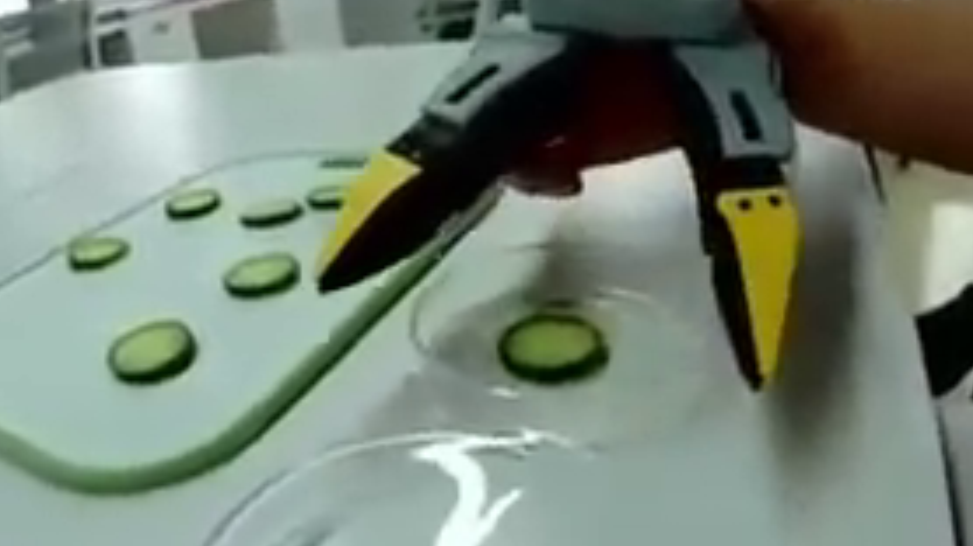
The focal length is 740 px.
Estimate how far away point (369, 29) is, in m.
5.14
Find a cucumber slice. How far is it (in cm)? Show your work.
Position in the image: (551, 344)
Opposite edges: (498, 348), (607, 348)
Size in pixels = 607 - 498 = 109 px
Physical size: about 3.4 cm
Distance from the camera = focal length * physical size / size in pixels = 740 * 3.4 / 109 = 23.1 cm
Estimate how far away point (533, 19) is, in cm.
24.2
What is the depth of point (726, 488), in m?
0.17
